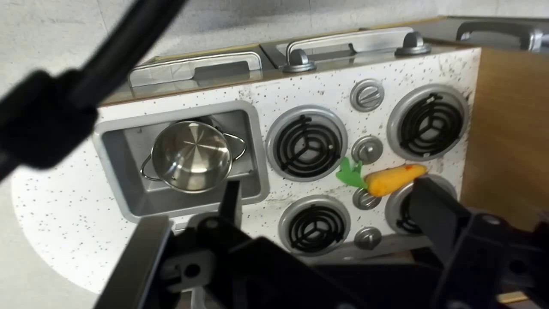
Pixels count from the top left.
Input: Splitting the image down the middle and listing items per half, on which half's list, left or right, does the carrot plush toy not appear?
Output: left
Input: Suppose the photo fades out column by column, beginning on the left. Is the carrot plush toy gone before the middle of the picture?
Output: no
